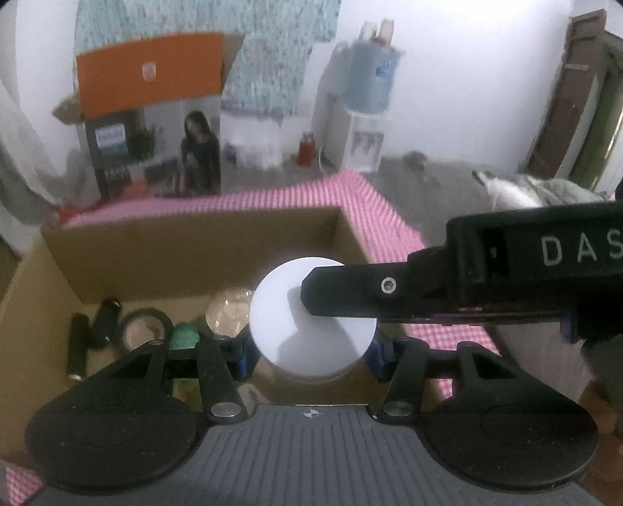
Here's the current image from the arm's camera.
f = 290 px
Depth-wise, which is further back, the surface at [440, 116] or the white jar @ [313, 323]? The farther one is the surface at [440, 116].
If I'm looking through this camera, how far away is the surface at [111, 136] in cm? It's roughly 66.0 cm from the lens.
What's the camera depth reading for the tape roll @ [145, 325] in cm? The camera is 25.2 cm from the tape roll @ [145, 325].
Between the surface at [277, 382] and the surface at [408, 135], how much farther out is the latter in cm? It's 150.6 cm farther away.
